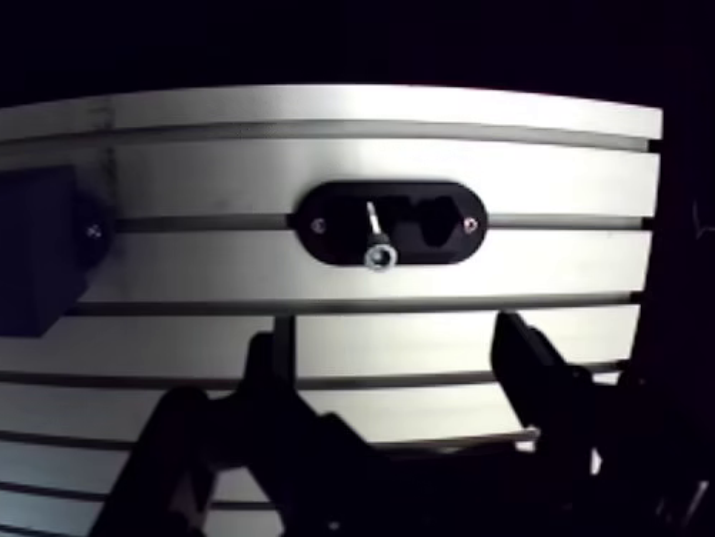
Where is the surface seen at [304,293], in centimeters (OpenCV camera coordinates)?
(-3.0, 1.4, 30.9)

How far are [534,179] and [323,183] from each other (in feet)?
0.40

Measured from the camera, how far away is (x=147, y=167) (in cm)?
27.8

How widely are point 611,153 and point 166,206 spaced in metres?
0.26

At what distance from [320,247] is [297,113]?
72mm

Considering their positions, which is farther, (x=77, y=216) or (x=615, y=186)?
(x=615, y=186)

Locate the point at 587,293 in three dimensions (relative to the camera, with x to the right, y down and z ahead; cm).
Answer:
(15.0, 1.6, 33.5)

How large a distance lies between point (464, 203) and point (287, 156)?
98 millimetres

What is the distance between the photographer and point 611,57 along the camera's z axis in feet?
4.08

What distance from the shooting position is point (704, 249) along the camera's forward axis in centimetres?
142.6

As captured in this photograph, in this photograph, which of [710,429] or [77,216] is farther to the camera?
[710,429]

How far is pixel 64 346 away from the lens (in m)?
0.30

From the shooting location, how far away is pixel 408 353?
1.073ft

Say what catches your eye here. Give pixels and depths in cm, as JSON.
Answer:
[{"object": "black oval holder", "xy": [411, 253], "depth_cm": 29.6}, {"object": "silver bolt", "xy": [380, 257], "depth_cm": 25.4}]

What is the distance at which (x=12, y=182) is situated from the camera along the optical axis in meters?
0.23

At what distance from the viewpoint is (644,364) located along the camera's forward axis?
1.50 m

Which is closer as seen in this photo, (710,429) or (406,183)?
(406,183)

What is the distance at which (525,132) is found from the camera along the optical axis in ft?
0.99
